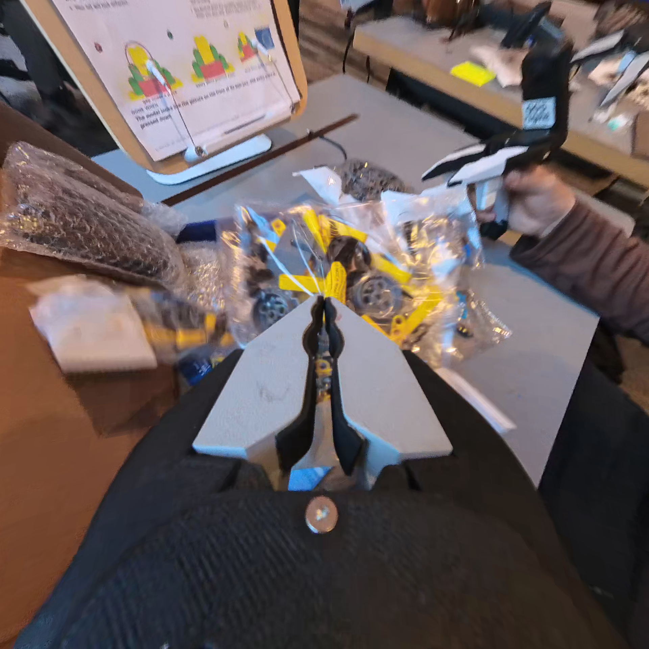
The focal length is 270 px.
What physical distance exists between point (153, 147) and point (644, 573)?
71.0 centimetres

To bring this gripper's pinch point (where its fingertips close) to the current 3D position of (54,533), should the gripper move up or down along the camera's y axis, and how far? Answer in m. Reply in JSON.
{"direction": "down", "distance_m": 0.133}

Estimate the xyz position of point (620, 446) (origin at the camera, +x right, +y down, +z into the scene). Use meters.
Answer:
(0.389, 0.160, 0.358)

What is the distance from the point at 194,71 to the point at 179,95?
0.132 ft

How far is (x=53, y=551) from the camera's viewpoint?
0.150 m

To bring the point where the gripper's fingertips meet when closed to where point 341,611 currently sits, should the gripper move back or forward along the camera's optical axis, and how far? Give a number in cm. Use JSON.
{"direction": "back", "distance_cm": 11.3}

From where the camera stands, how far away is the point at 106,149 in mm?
1459

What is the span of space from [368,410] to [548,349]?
40.6 centimetres

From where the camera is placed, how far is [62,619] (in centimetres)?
4.1

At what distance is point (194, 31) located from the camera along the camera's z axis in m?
0.337

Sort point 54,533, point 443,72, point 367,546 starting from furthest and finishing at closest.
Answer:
1. point 443,72
2. point 54,533
3. point 367,546

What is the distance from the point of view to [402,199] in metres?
0.355

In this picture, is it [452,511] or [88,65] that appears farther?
[88,65]

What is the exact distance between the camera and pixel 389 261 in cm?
19.3

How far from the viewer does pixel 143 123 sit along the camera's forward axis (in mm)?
323

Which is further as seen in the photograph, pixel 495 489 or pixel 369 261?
pixel 369 261

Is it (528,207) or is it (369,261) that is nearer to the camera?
(369,261)

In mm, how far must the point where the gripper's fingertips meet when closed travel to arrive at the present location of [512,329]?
338

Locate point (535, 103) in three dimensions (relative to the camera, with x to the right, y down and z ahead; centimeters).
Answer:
(25.7, -26.9, 33.1)

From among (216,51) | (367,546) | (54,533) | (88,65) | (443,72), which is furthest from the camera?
(443,72)

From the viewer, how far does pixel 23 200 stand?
18.8 cm

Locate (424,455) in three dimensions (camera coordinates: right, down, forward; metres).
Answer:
(0.023, 0.031, 0.064)

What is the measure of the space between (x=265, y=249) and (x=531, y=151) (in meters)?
0.335

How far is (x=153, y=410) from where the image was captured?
0.230m

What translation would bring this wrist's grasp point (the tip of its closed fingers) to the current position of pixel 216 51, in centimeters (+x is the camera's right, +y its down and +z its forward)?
(-14.3, -34.8, 20.9)

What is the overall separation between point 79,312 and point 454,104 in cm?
83.0

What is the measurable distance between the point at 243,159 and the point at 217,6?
18.0 cm
